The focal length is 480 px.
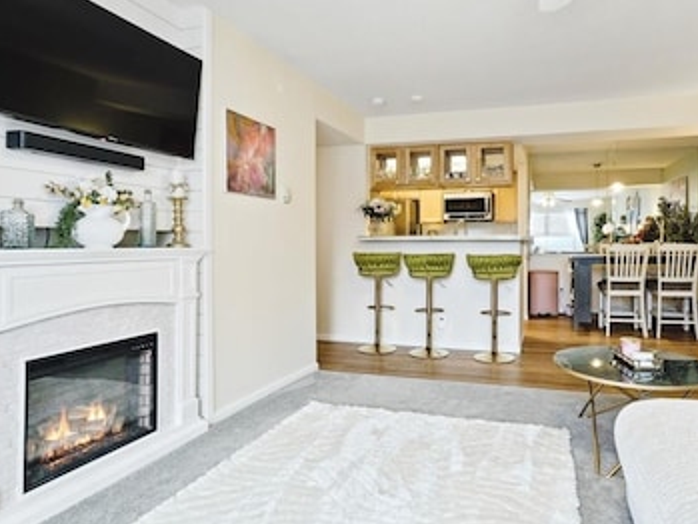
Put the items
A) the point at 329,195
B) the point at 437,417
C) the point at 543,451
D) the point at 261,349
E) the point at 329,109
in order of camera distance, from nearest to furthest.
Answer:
the point at 543,451, the point at 437,417, the point at 261,349, the point at 329,109, the point at 329,195

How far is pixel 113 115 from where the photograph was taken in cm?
243

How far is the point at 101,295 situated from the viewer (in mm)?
2402

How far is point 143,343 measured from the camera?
2.69m

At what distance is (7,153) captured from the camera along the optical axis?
2.18m

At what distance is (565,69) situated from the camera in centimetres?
335

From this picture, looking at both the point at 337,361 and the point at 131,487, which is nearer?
the point at 131,487

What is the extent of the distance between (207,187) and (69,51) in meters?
0.97

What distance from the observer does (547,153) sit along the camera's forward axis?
253 inches

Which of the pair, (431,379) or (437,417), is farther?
(431,379)

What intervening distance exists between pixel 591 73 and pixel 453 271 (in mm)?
2212

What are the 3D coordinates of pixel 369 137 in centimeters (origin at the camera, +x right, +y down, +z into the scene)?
(27, -138, 518)

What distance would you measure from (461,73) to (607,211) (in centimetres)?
512

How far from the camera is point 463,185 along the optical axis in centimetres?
496

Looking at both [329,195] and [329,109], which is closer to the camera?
[329,109]

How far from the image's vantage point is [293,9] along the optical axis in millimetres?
2745

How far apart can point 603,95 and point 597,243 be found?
3635 mm

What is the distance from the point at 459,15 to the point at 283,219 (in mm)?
1948

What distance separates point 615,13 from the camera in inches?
95.8

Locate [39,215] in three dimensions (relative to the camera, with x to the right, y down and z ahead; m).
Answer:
(-1.28, -0.22, 2.32)

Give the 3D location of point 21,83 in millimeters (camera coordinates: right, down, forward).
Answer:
(-1238, -714, 2065)

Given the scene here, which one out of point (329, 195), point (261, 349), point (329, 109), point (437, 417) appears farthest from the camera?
point (329, 195)

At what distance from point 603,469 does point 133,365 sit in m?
2.36
